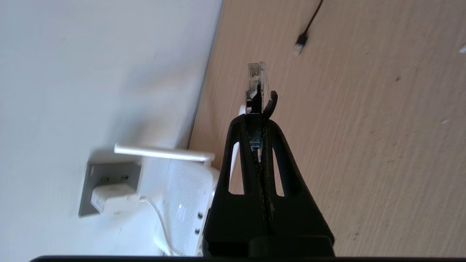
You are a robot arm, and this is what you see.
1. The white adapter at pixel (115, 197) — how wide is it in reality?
about 0.050 m
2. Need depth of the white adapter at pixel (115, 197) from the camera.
about 0.368 m
